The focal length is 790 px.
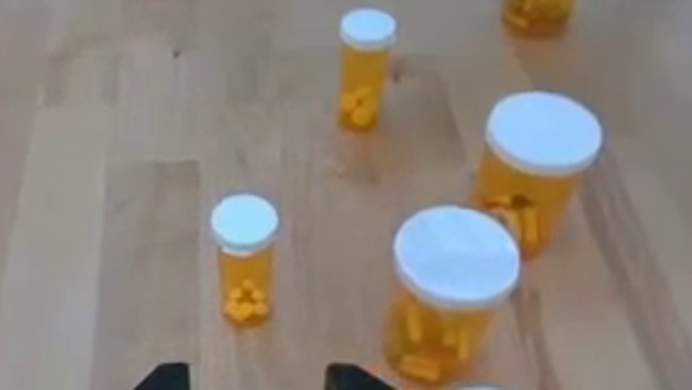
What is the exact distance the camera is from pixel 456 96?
1.526 ft

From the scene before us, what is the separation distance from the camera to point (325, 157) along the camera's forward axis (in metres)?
0.425

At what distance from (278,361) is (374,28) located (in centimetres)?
17.0

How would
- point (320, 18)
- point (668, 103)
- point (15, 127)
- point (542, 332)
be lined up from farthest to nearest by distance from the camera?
point (320, 18) > point (668, 103) > point (15, 127) > point (542, 332)

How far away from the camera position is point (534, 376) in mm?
345

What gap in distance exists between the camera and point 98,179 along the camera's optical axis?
1.318 feet

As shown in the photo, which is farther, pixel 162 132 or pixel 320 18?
pixel 320 18

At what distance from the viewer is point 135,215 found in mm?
387

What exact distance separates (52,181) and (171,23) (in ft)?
0.488

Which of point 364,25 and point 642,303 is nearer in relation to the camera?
point 642,303

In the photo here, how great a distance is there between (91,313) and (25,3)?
260 mm

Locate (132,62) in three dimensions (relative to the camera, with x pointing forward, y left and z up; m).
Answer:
(0.470, 0.129, 0.081)

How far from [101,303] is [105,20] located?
0.221 metres

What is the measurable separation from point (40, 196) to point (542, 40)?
30.5 cm

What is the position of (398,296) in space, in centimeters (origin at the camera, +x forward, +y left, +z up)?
(31.2, -1.9, -3.9)

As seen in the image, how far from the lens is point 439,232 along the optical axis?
0.307 m

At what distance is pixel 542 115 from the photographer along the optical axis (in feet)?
1.169

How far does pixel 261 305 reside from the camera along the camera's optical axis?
1.134 feet

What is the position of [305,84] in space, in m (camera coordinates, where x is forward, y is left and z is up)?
(0.465, 0.025, 0.063)

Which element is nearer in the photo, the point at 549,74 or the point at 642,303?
the point at 642,303

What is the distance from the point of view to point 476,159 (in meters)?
0.431

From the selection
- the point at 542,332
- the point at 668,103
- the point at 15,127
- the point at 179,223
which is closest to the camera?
the point at 542,332

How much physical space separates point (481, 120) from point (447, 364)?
0.166m
